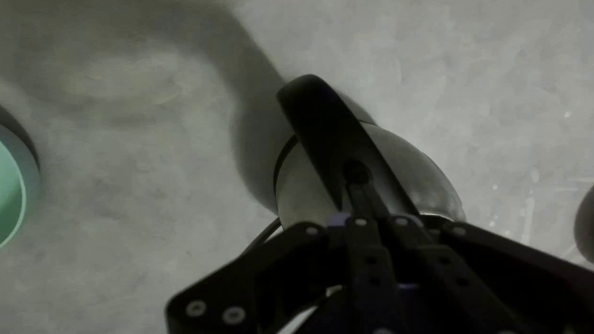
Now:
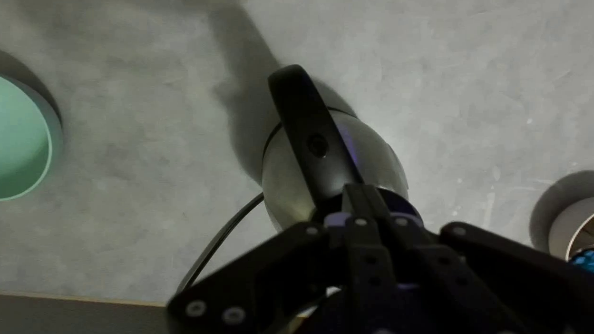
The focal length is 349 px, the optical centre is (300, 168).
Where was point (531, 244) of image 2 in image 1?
[578, 250]
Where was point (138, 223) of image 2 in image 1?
[136, 267]
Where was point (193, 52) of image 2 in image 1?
[185, 66]
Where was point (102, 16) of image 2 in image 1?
[76, 34]
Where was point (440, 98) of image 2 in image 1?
[468, 97]
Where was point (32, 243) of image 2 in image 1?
[12, 303]
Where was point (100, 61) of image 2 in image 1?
[78, 85]
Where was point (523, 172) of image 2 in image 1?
[564, 172]
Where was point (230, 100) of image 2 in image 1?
[232, 118]
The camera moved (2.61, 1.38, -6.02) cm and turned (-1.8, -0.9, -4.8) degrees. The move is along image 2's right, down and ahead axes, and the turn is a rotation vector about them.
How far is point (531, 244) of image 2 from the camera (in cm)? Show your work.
In image 1: (578, 250)
Lens distortion: small
Corrected for the turn = (578, 250) rotated by (1.8, 0.9, 4.8) degrees = (577, 263)
Shift in x = 577 − 531 = 46 px
Pixels from centre = 577 − 300 = 277 px
Depth = (focal length × move right − pixels from centre × move ahead) ÷ shift = (349 × 2.61 − 277 × (-6.02)) ÷ 46 = (910.89 − (-1667.54)) ÷ 46 = 2578.43 ÷ 46 = 56.1 cm
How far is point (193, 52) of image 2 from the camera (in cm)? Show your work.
In image 1: (185, 66)
Lens distortion: small
Corrected for the turn = (185, 66) rotated by (1.8, 0.9, 4.8) degrees = (199, 45)
Shift in y = 45 − 52 = -7 px, too small to triangulate
Depth ≈ 43.8 cm
